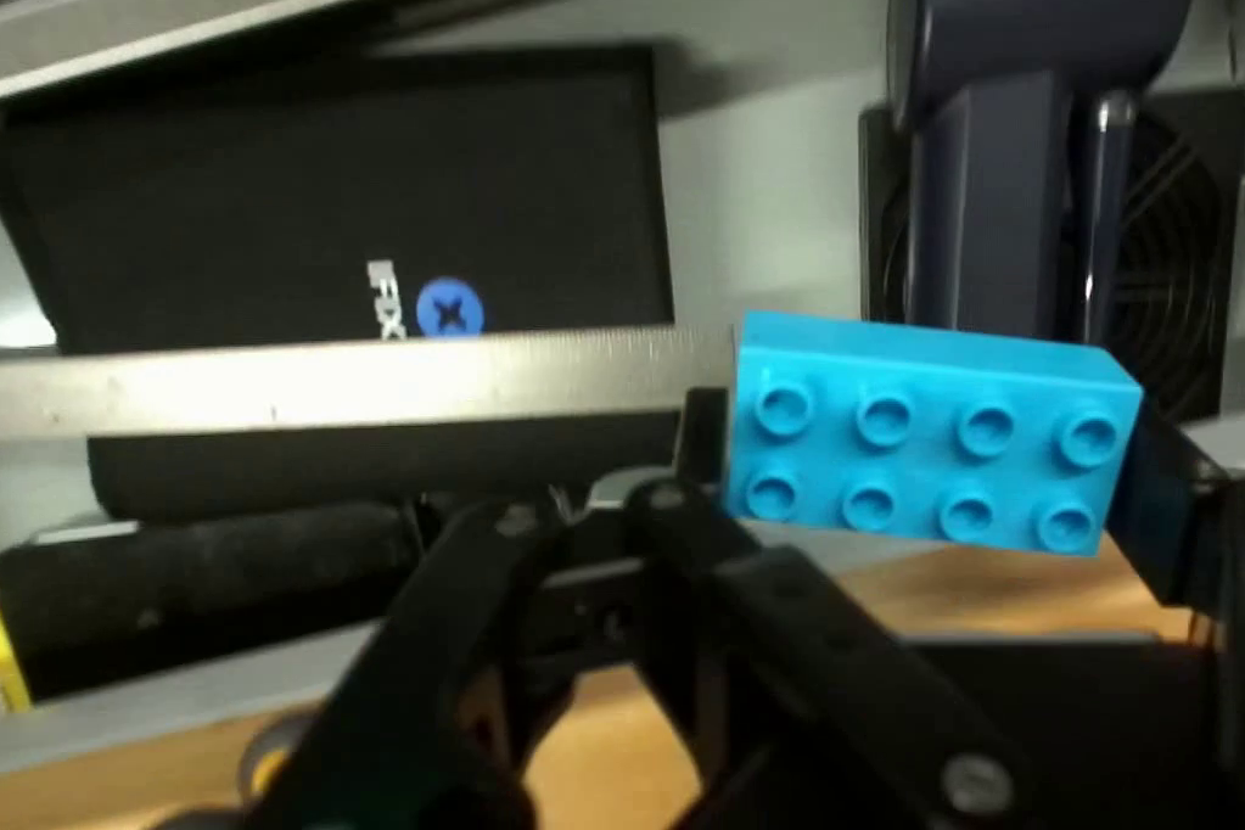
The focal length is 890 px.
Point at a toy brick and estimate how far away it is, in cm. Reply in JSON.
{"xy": [926, 441], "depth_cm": 14.5}
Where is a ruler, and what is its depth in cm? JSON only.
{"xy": [542, 376], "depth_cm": 28.3}
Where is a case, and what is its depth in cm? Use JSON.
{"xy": [336, 173], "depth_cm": 27.1}
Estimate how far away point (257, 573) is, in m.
0.307
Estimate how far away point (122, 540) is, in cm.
30.5
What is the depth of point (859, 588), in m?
0.207
